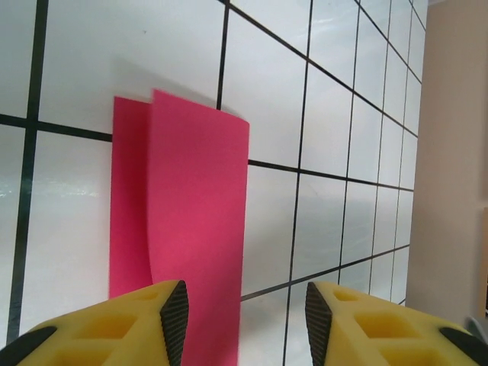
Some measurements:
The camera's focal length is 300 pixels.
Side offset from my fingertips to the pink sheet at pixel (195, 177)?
Left 0.030 m.
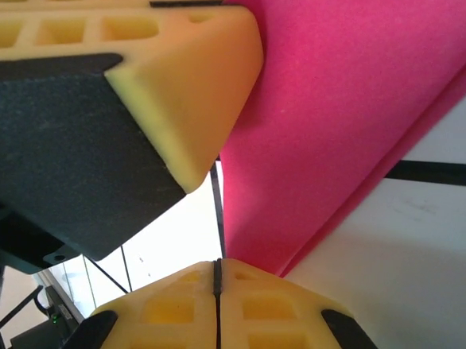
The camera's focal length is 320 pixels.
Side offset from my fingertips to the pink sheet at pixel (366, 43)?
Right 0.027 m.
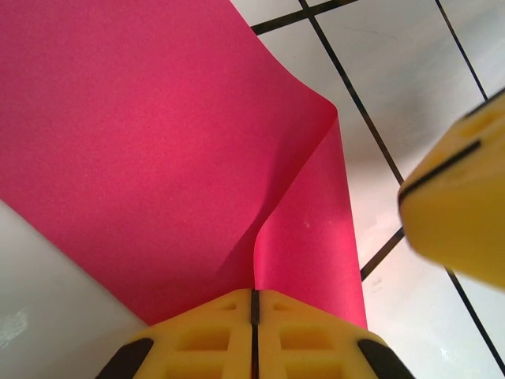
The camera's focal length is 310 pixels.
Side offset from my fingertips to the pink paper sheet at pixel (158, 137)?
Left 0.029 m.
